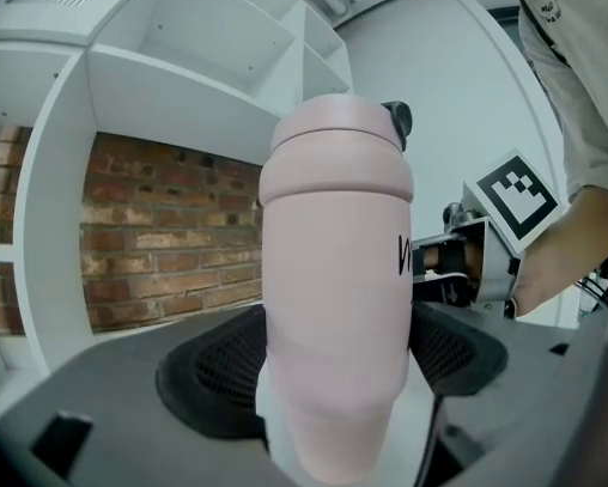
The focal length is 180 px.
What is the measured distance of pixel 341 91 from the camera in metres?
0.532

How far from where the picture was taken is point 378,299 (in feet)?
0.216

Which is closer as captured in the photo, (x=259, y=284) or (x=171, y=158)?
(x=171, y=158)

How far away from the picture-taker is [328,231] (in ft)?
0.214

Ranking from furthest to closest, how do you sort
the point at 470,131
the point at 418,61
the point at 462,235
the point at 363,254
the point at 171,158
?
the point at 418,61, the point at 470,131, the point at 171,158, the point at 462,235, the point at 363,254

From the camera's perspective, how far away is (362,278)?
6.5cm

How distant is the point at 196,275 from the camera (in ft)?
1.598

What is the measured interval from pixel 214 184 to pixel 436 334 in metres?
0.599

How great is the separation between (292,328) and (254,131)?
0.402 metres

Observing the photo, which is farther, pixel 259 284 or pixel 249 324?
pixel 259 284

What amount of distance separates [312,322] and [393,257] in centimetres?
4.0

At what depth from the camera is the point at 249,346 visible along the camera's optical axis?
7.5 cm

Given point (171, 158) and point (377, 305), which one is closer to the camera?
point (377, 305)

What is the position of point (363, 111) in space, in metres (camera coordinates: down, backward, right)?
(-0.058, -0.064, 0.025)

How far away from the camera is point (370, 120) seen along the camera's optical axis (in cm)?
6.5

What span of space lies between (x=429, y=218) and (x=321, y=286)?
2.642ft

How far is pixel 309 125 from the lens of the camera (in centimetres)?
6.9

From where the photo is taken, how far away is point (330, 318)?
67mm

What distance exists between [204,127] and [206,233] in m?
0.289

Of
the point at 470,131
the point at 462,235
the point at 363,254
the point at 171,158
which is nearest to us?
the point at 363,254

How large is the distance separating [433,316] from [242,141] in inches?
18.68

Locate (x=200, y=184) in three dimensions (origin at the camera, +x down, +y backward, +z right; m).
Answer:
(-0.160, -0.485, -0.304)

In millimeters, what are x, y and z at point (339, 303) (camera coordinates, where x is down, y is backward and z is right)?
(22, -66, 13)
